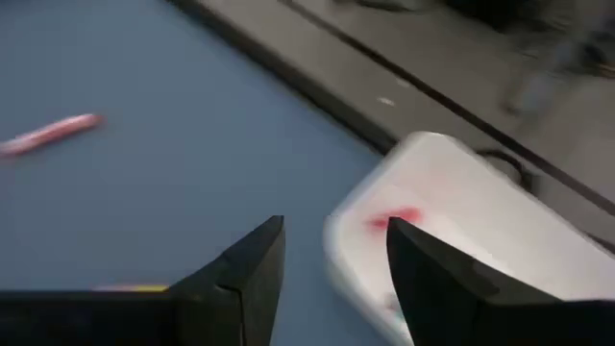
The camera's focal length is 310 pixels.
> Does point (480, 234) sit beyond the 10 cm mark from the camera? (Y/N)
Y
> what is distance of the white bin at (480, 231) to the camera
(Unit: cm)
Around 27.2 cm.
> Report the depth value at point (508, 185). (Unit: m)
About 0.237 m.
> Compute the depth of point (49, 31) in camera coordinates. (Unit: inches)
Maybe 14.1 in.
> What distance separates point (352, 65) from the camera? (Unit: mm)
It's 1570 mm away.
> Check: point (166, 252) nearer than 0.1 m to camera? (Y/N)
N
